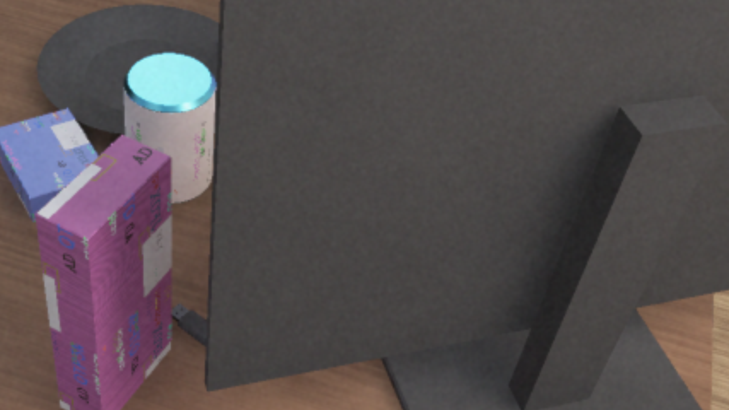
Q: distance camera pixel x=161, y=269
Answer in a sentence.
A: Pixel x=161, y=269 sits about 679 millimeters away.
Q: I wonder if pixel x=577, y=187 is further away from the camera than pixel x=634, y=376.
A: no
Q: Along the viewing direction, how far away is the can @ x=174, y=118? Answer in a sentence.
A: That's 793 millimeters.
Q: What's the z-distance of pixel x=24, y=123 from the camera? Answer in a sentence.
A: Pixel x=24, y=123 sits about 868 millimeters away.
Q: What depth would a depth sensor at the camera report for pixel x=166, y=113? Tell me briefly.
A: Approximately 788 millimeters.
